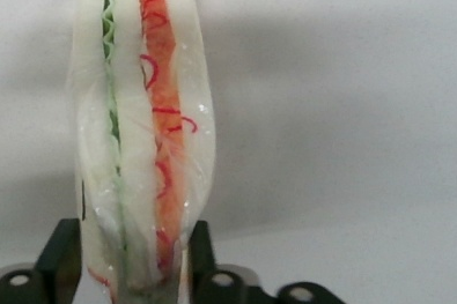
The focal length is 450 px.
**How far is it from the fingertips to the sandwich at pixel (142, 116)?**
1.8 inches.

**The cream tray at pixel (374, 46): how far in front of the fingers, along the direction the hand points?**
3.0 inches.

**In this wrist-cam shot, should you move up or down to point straight at the cream tray at pixel (374, 46)?**
Up.

**need to line the fingers up with the cream tray at pixel (374, 46), which way, left or right?**
Right.

